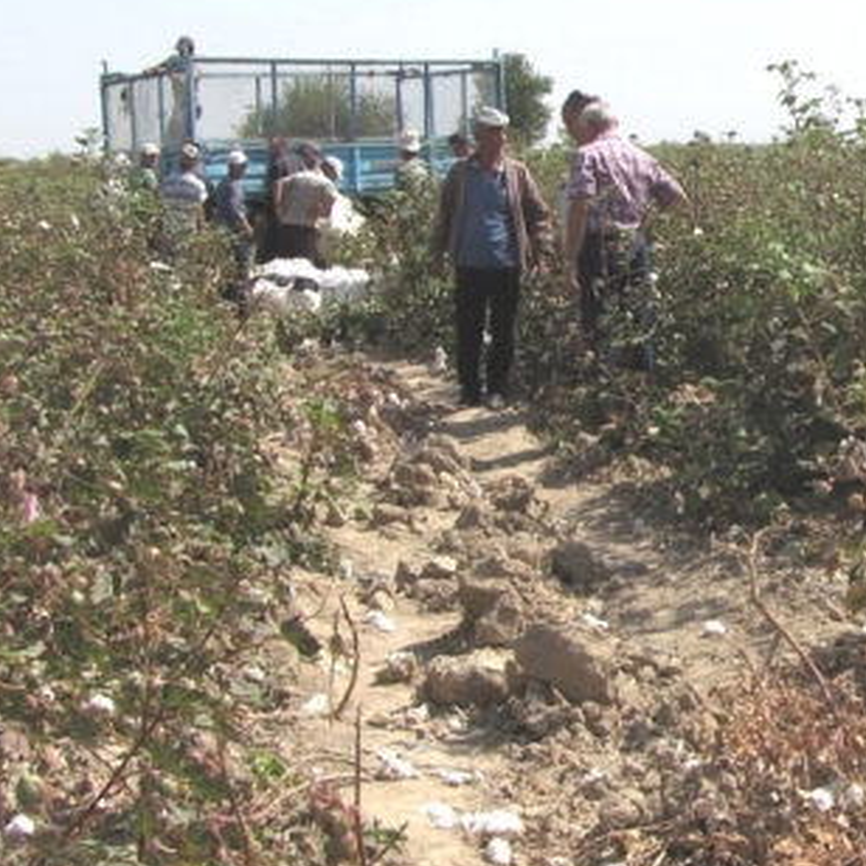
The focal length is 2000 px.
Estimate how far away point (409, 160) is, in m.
12.625
